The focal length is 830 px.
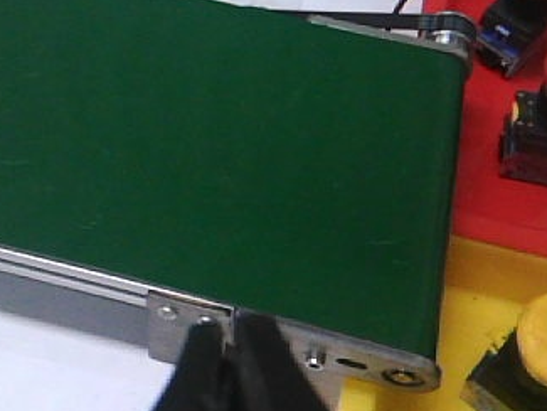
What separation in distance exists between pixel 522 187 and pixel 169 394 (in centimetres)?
37.2

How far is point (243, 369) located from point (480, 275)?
315 millimetres

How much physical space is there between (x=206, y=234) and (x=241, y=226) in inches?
0.58

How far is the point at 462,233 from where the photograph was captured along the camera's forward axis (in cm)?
38.3

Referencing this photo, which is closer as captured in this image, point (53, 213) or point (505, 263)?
point (53, 213)

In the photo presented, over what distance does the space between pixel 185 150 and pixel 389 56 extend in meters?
0.106

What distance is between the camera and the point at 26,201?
0.324 m

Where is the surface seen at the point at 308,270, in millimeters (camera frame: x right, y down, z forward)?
(14, 25, 324)

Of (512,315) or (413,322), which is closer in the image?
(413,322)

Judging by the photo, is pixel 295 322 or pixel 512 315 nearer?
pixel 295 322

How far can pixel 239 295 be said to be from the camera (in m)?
0.315

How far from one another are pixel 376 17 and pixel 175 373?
328 mm

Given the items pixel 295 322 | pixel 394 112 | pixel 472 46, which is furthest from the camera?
pixel 472 46

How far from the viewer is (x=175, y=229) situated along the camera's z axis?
326 mm

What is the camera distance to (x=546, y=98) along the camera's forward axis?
15.38 inches

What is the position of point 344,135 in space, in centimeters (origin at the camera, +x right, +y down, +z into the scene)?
(3.0, -3.0, 35.6)

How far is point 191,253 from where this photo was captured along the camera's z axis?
32.2cm

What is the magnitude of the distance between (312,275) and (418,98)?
0.101 meters

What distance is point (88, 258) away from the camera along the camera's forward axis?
1.034ft

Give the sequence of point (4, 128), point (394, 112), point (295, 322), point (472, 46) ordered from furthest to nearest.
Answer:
point (472, 46) → point (394, 112) → point (4, 128) → point (295, 322)

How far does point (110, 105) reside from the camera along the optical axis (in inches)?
13.82

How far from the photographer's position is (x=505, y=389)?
34.7cm

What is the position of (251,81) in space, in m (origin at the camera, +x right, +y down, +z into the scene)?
(-0.010, -0.055, 0.365)
